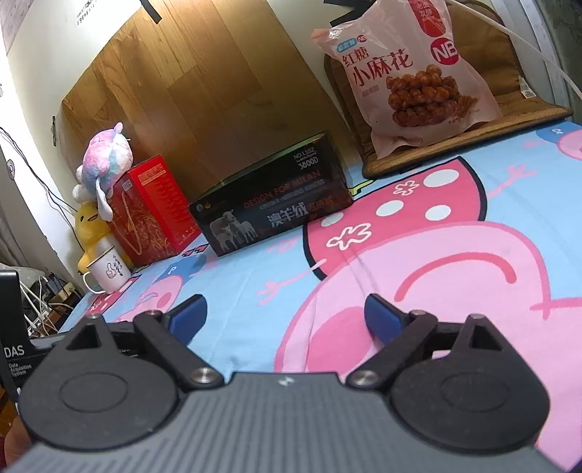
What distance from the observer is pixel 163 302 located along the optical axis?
33.7 cm

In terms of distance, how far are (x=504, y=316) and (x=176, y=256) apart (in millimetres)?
522

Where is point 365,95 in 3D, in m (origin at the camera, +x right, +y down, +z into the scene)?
(0.123, -0.208, 0.358)

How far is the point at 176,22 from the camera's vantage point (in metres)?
0.398

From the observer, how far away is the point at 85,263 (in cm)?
56.2

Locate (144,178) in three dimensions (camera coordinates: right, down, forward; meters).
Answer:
(-0.275, -0.113, 0.485)

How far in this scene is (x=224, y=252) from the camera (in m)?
0.374

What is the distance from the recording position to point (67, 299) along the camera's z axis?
68.6 cm

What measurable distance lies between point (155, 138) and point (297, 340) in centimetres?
56.6

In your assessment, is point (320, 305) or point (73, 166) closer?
point (320, 305)

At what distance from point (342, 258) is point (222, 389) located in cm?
18.1

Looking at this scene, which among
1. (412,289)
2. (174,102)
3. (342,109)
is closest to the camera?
(412,289)

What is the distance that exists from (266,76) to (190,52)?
173mm

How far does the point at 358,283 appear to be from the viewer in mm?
184

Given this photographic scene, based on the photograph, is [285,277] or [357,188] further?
[357,188]

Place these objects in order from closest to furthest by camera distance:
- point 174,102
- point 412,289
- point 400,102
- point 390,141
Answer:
point 412,289
point 400,102
point 390,141
point 174,102

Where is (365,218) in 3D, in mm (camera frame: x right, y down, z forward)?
(81, -16, 260)

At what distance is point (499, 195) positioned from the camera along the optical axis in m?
0.168

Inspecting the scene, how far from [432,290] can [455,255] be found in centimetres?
3.2

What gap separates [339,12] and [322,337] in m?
0.497

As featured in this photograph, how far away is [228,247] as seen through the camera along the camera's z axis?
36.8 cm

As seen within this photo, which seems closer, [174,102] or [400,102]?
[400,102]

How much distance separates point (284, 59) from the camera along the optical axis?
15.61 inches
